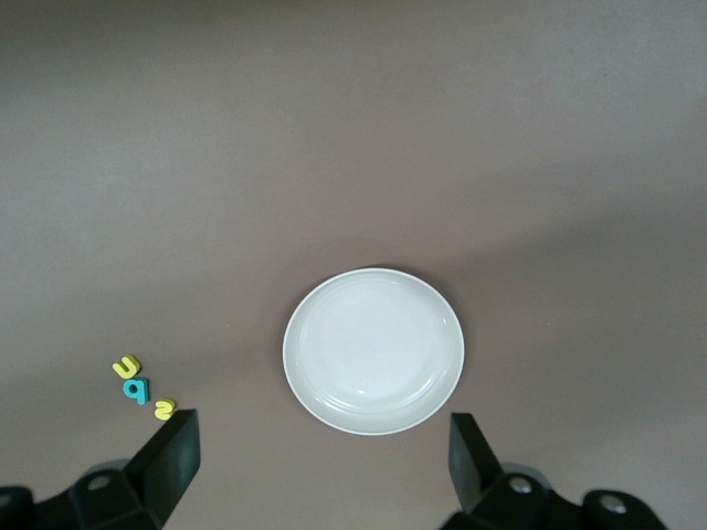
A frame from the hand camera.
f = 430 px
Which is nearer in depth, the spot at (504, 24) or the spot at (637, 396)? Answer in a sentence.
Comparing the spot at (504, 24) and the spot at (637, 396), the smaller distance from the camera belongs to the spot at (504, 24).

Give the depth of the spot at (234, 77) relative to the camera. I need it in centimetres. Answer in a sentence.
The image puts the spot at (234, 77) at a depth of 42.2 centimeters.

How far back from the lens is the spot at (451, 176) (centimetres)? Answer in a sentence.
The camera sees the spot at (451, 176) at a depth of 44.5 centimeters.

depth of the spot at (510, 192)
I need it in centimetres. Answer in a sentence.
The distance from the camera to the spot at (510, 192) is 44.9 centimeters.

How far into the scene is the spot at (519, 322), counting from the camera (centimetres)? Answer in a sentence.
In camera coordinates, the spot at (519, 322) has a depth of 48.3 centimeters.

